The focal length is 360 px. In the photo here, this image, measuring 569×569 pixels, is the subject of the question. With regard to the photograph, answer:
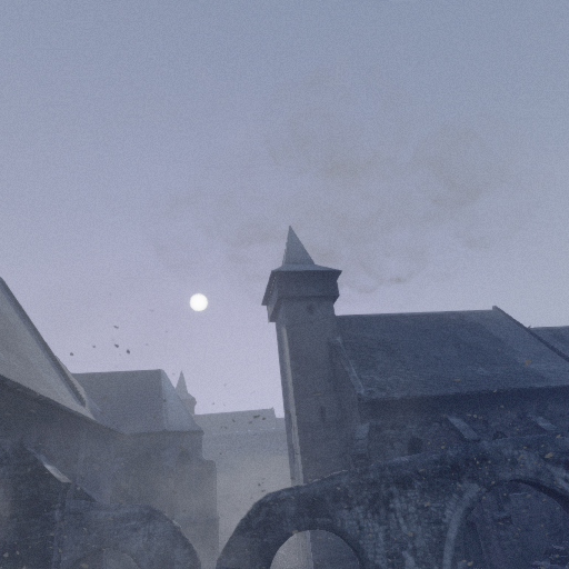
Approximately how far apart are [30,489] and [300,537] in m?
13.4

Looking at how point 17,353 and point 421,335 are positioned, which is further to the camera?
point 421,335

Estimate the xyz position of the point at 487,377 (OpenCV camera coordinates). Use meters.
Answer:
(10.52, 4.92, 18.17)

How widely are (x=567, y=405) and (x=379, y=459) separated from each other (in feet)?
35.3

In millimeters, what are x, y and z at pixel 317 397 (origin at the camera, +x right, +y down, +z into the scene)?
(1730, 6044, 18334)

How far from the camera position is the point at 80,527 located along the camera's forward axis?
10.7 metres

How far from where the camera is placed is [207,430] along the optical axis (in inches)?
1993

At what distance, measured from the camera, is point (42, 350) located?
1438 centimetres

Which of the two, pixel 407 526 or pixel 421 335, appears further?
pixel 421 335

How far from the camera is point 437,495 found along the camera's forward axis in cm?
1098

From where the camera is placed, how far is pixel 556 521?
14924mm

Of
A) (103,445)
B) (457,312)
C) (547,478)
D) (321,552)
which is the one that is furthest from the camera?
(457,312)

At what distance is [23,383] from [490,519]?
17078 millimetres

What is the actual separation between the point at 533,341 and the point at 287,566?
18958mm

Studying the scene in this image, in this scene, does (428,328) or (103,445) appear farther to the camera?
(428,328)

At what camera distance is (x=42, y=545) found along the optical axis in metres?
8.20

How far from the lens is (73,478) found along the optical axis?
40.4 ft

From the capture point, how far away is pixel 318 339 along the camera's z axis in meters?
20.0

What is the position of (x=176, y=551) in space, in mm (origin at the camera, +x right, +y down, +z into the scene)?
(-3381, 8404, 10544)

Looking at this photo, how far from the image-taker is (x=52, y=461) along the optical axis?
10818 millimetres

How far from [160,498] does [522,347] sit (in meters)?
23.0

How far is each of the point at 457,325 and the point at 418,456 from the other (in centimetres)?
1334

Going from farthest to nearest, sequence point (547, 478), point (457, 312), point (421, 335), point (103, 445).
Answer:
point (457, 312) → point (421, 335) → point (103, 445) → point (547, 478)
